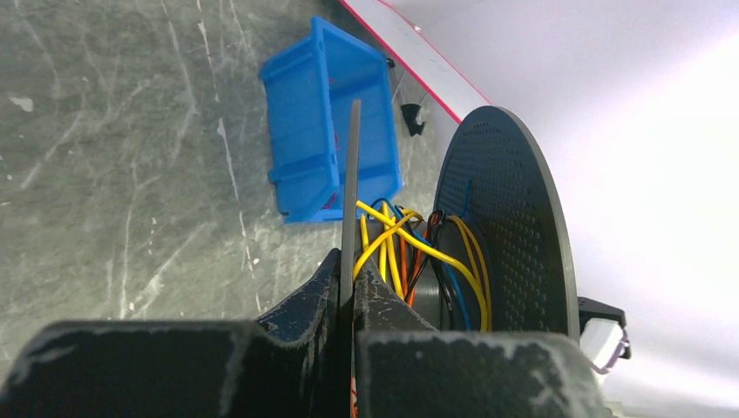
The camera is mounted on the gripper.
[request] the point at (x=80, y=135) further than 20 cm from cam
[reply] yes
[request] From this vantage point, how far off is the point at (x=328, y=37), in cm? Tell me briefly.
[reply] Somewhere near 46.8 cm.
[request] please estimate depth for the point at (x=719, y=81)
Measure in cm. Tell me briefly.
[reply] Approximately 67.5 cm.
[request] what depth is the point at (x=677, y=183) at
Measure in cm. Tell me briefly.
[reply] 72.8 cm from the camera.
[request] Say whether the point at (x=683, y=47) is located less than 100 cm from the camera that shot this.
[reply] yes
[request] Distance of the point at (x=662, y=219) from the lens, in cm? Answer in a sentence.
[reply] The depth is 75.0 cm.
